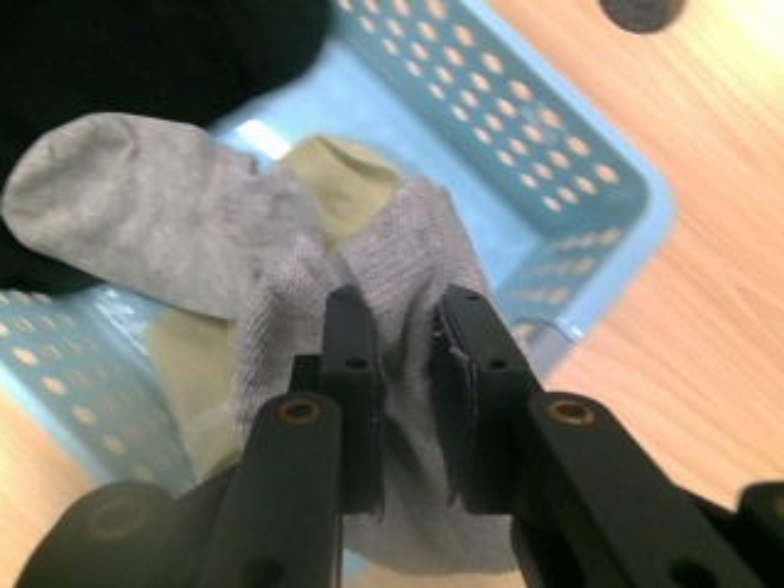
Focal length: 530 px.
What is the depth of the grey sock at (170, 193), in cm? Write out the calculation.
True size ≈ 8.0 cm
Edges: (131, 287), (197, 129)
Size in the image = sqrt((197 - 131)^2 + (287 - 129)^2) = 171 px
Distance = focal length * true size / size in the image = 530 * 8.0 / 171 = 24.8 cm
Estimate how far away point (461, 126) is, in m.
0.254
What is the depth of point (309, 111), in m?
0.267
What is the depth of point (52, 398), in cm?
18.5
